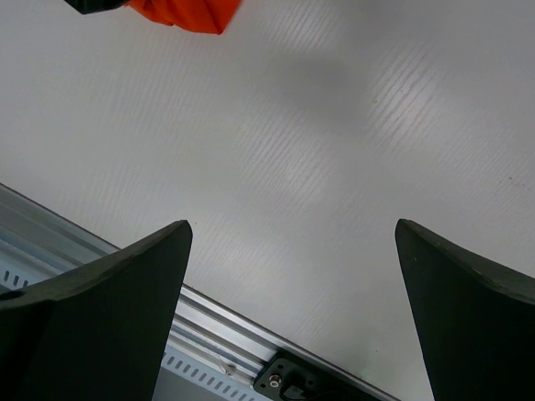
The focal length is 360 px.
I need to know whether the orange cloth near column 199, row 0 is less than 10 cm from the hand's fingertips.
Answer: No.
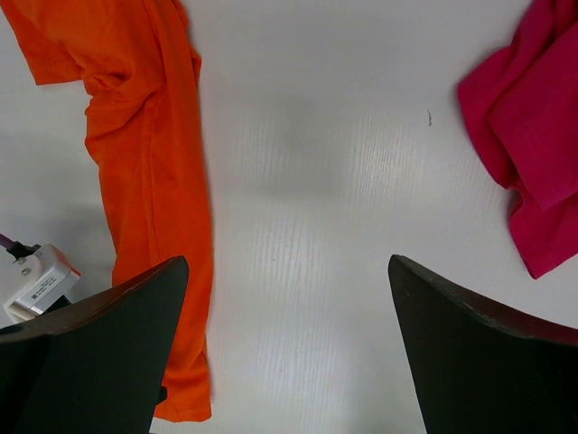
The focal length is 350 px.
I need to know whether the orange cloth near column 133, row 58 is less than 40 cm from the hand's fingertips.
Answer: Yes.
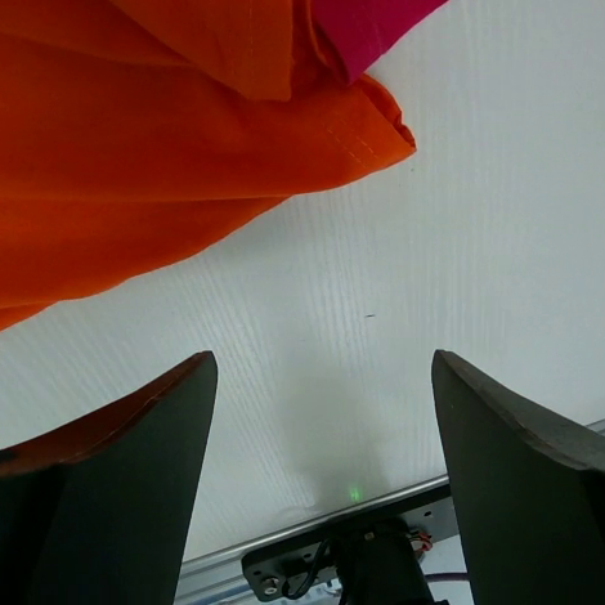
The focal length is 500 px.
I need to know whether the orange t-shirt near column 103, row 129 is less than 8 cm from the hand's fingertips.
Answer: No.
